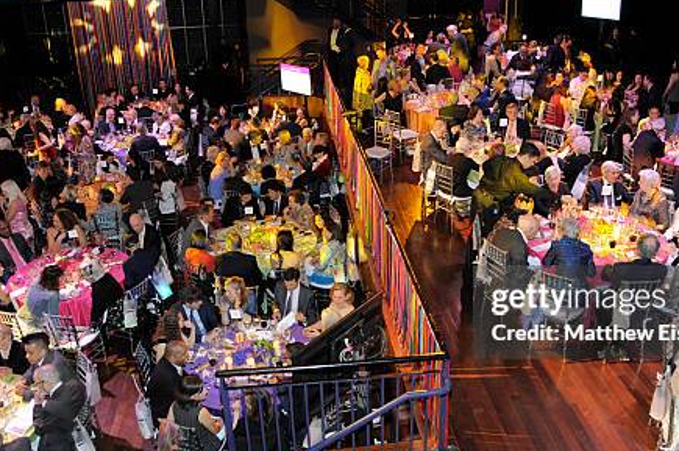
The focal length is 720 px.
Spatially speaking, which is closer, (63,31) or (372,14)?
(63,31)

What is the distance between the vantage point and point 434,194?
941cm

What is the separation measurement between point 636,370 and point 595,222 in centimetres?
170

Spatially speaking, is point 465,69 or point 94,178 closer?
point 94,178

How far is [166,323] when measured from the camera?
6.40 m

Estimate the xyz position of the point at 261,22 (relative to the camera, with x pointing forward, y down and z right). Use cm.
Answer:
(1955, -552, -211)

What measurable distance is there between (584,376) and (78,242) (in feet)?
18.4

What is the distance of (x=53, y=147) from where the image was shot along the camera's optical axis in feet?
38.3

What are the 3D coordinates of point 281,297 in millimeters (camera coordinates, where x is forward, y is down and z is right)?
(7101, 702, -560)

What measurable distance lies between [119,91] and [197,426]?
14568 millimetres

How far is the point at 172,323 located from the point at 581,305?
369 cm

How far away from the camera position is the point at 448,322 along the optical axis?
711 centimetres

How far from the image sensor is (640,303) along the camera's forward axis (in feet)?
20.9

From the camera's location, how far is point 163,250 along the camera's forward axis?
901cm

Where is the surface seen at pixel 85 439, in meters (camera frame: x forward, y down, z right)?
(6.18, 1.78, -2.11)

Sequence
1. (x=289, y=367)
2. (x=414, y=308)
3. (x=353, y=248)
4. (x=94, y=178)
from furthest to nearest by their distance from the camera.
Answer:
1. (x=94, y=178)
2. (x=353, y=248)
3. (x=414, y=308)
4. (x=289, y=367)

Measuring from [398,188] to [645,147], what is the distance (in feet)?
11.6

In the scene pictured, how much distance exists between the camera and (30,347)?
233 inches

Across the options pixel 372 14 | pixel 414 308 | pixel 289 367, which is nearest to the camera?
pixel 289 367

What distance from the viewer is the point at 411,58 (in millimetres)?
15356

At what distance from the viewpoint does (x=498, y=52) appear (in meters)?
16.0

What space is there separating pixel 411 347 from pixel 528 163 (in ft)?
11.4

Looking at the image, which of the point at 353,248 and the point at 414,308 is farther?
the point at 353,248
